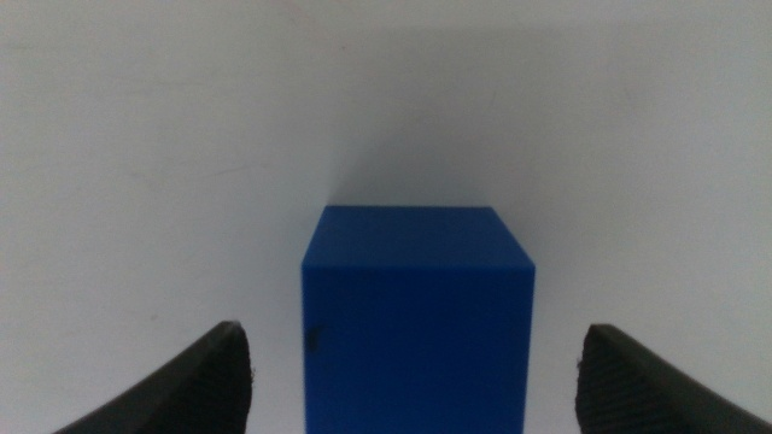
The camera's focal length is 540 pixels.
Seen from the wrist camera, the cube near (415, 316) sits off the gripper axis vertically, at 0.01 metres up.
The z-distance from the camera to the cube near (415, 316) is 0.12 metres.
